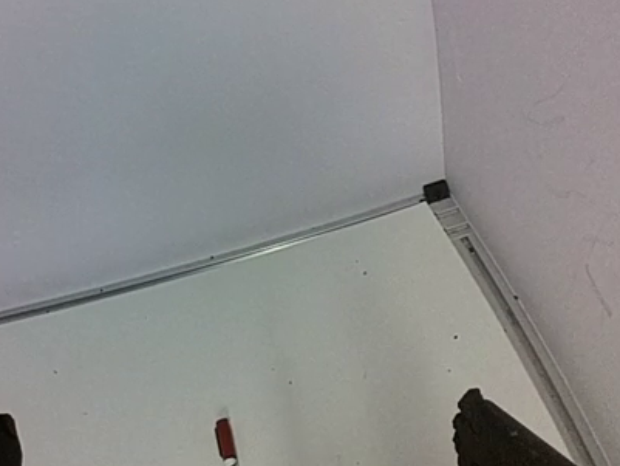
| fingertips to the marker seen at (223, 432) along approach axis | 0.231 m |
| hand lateral shift for the marker seen at (223, 432) | 0.009 m to the left |
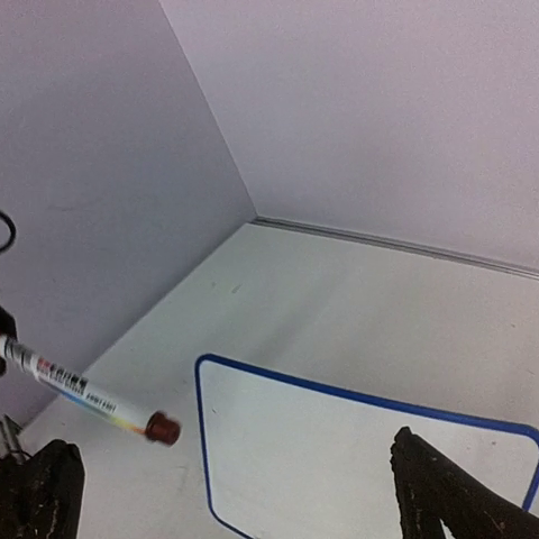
| fingertips to the marker seen at (155, 426) along approach axis | 0.013 m |
| hand lateral shift for the marker seen at (155, 426) | 0.025 m to the left |
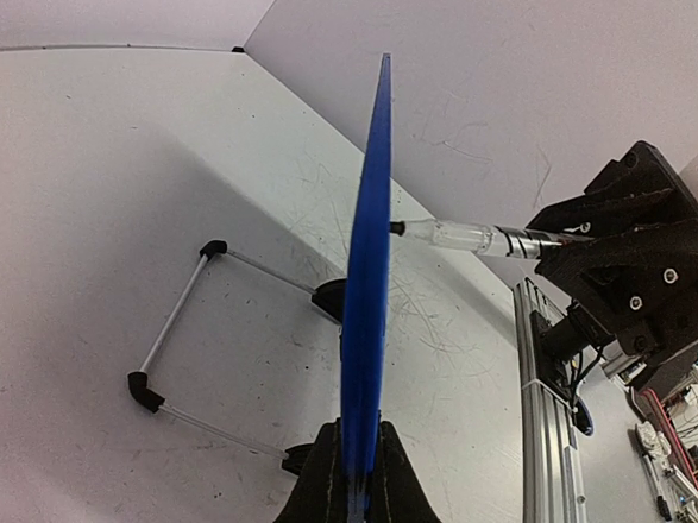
| fingertips to the marker seen at (485, 240) along approach axis | 0.045 m |
| hand lateral shift for the marker seen at (485, 240) | 0.038 m to the right |
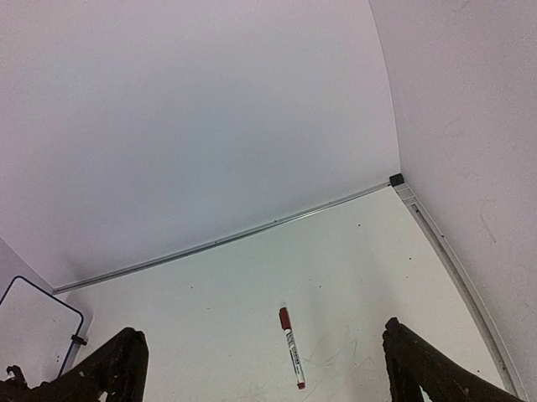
| fingertips to the marker seen at (284, 316) along approach axis | 0.256 m |
| hand lateral shift for the marker seen at (284, 316) | 0.034 m to the right |
